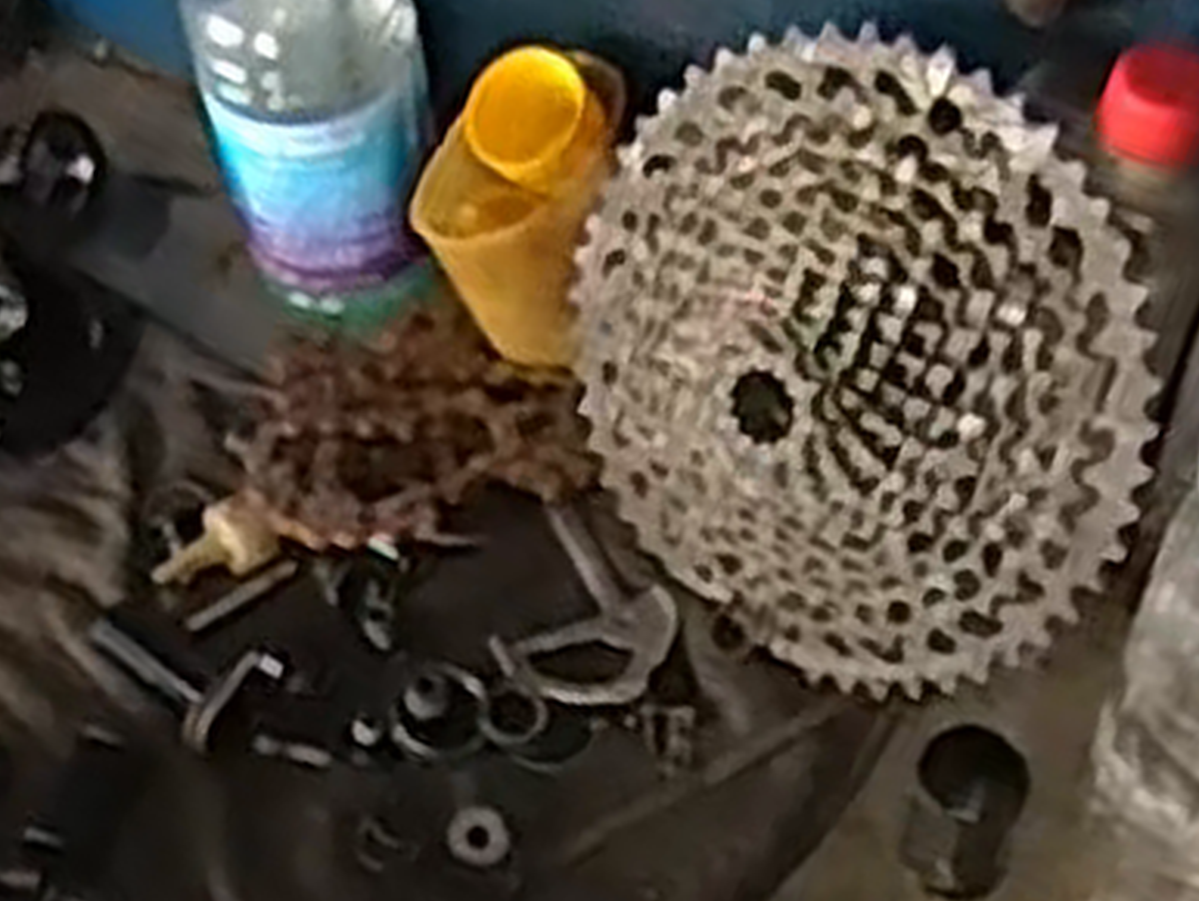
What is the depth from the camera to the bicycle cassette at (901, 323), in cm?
64.7
